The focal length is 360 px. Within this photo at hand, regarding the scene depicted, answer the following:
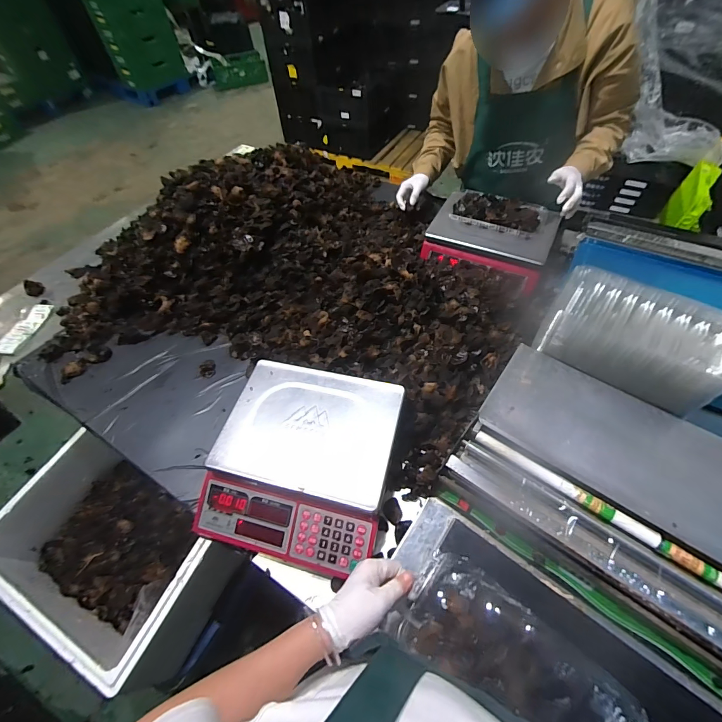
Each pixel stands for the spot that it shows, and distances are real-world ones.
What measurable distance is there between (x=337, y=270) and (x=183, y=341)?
1.360 ft

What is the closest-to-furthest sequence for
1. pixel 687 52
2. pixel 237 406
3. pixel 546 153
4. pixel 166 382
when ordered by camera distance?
pixel 237 406 < pixel 166 382 < pixel 546 153 < pixel 687 52

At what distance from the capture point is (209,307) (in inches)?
35.35

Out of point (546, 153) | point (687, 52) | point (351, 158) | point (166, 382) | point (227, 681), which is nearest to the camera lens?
point (227, 681)

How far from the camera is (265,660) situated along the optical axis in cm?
37.9

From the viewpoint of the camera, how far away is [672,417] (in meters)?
0.529

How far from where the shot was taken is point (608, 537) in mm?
451

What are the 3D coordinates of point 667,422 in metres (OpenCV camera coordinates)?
(0.444, 0.087, 0.527)

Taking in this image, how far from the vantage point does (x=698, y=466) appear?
1.633 feet

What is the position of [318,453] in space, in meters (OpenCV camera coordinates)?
(-0.071, 0.147, 0.600)

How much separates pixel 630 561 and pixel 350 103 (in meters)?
2.738

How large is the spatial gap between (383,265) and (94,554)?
112.0 cm

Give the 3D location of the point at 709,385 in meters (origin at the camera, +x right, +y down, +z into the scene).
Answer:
(0.463, 0.030, 0.480)

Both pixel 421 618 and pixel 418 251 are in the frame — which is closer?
pixel 421 618

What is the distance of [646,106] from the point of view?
1.464m

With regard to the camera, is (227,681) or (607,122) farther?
(607,122)

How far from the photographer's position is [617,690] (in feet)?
1.342

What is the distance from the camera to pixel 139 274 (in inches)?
35.81

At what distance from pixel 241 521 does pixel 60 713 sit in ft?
4.067

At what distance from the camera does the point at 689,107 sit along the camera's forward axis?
1.508m

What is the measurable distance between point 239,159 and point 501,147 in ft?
2.320

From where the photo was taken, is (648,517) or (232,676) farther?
(648,517)

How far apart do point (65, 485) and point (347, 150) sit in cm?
249.7
